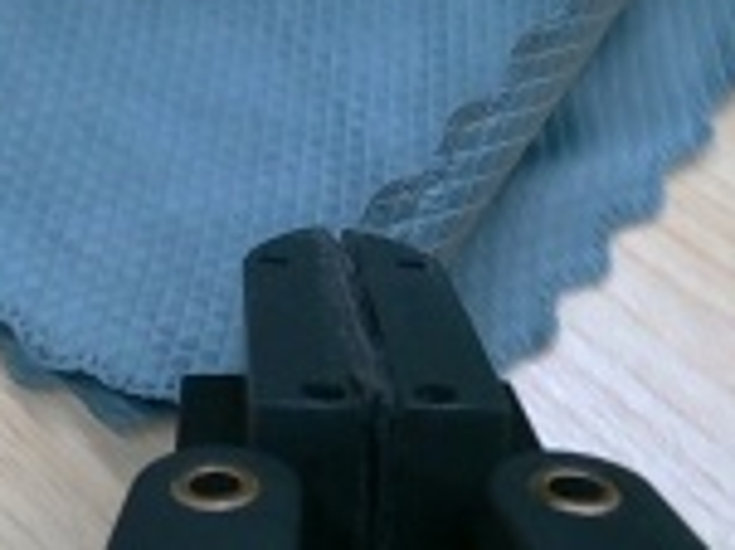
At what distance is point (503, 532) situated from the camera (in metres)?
0.070

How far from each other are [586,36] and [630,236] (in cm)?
3.4

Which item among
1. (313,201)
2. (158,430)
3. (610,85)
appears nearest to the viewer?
(158,430)

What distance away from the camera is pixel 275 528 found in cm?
6.6

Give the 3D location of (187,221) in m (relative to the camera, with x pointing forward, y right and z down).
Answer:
(0.141, -0.024, -0.007)

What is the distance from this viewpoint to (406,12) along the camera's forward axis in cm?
17.1

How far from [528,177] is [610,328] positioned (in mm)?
24

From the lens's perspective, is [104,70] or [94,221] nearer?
[94,221]

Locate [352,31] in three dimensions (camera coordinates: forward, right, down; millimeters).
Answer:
(168, -3, -38)

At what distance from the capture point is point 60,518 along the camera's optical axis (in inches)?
4.80

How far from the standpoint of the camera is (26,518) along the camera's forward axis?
0.122 metres

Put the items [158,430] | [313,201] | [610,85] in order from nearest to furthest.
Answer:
[158,430]
[313,201]
[610,85]

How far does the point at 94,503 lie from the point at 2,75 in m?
0.073

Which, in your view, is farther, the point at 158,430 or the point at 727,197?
the point at 727,197

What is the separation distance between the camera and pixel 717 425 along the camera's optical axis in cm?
13.3

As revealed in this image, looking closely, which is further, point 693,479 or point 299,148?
point 299,148

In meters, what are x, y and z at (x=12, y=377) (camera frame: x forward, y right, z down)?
(0.132, -0.046, 0.013)

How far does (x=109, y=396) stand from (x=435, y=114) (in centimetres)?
6.4

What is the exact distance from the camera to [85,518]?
0.400ft

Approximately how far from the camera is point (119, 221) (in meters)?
0.140

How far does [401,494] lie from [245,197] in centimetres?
7.4

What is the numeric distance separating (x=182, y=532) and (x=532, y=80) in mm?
108

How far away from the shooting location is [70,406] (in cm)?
12.8
